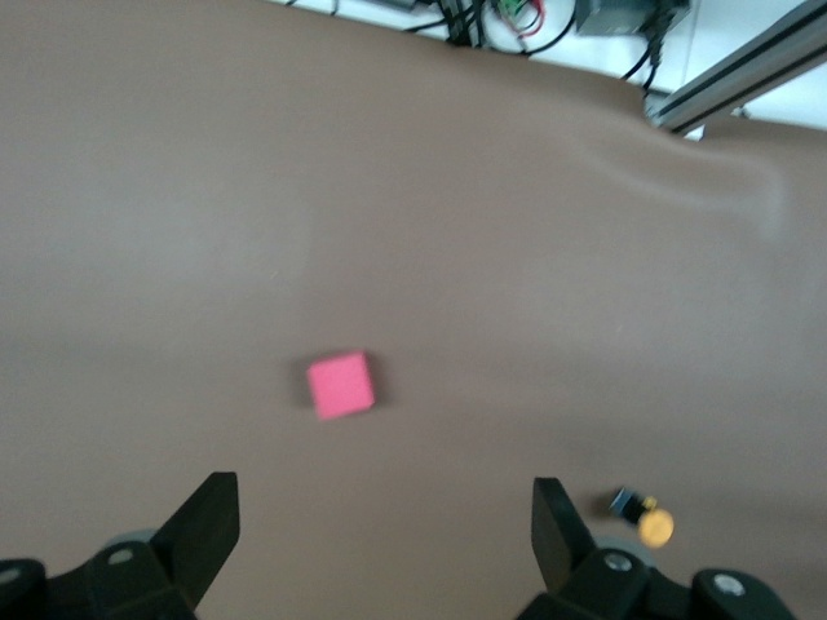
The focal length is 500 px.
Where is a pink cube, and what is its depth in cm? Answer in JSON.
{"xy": [340, 384], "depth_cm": 55.0}
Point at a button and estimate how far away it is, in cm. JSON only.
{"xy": [644, 517], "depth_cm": 58.0}
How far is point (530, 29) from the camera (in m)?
0.62
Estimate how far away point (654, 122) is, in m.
0.61
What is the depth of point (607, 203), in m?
0.62
